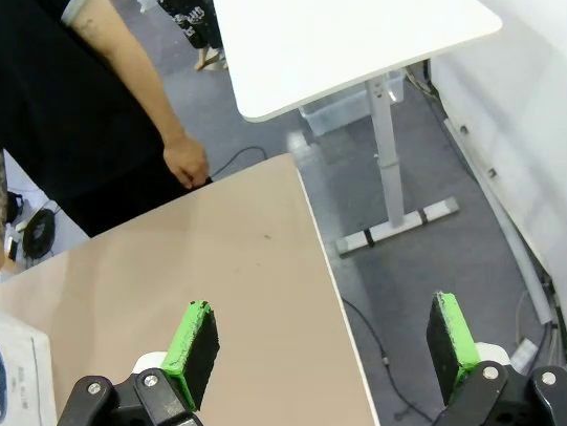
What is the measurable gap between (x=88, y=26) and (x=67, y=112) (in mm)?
148

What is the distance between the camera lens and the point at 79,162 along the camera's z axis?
62.5cm

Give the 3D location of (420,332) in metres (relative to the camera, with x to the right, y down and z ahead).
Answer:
(0.422, 0.364, 1.085)

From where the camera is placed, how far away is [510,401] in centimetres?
7.4

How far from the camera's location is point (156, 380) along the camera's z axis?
0.085 m

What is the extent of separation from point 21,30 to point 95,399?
1.936 feet

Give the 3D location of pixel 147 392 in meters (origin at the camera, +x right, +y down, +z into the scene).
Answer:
(-0.032, 0.043, 0.080)

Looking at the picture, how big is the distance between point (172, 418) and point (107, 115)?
2.077ft

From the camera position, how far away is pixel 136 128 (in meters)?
0.648

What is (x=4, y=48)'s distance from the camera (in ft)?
1.413

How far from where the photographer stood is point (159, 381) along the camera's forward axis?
0.278 ft

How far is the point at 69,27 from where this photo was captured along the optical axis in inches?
19.00

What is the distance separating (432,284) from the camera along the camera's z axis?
1149 millimetres

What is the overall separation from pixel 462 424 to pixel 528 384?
0.028 m

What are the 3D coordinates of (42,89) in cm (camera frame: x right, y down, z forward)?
(-38.5, -19.7, 50.5)

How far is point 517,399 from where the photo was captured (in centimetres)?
7.4
